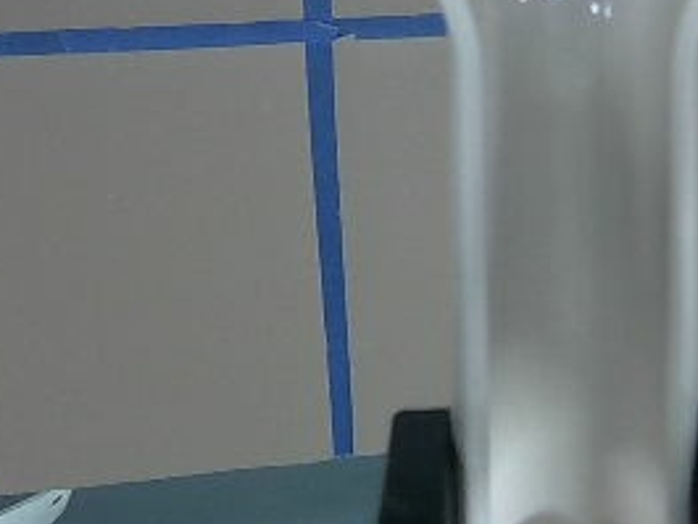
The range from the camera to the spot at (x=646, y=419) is 151mm.
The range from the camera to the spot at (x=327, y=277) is 514mm.
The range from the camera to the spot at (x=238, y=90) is 449mm.
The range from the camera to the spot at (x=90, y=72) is 439mm.
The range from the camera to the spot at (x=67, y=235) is 488mm.
